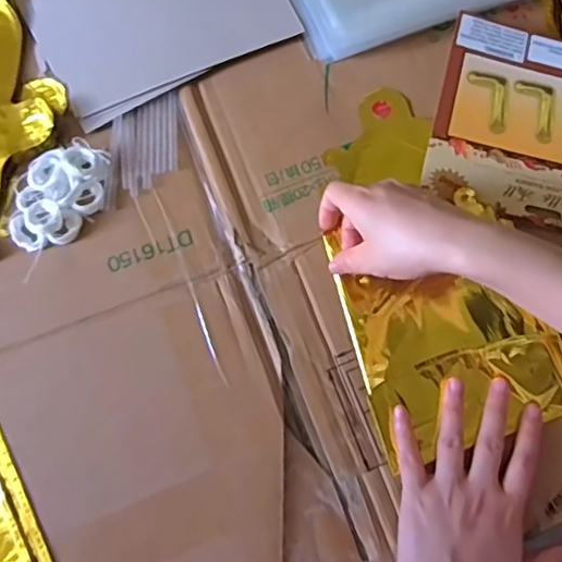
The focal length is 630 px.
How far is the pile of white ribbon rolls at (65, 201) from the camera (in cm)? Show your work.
Endpoints: (72, 140), (71, 242)
Real span: about 7.6 cm
Apparent span = sqrt((72 - 71)^2 + (242 - 140)^2) = 102 px
Distance from the camera = focal length * real span / apparent span = 630 * 7.6 / 102 = 46.9 cm
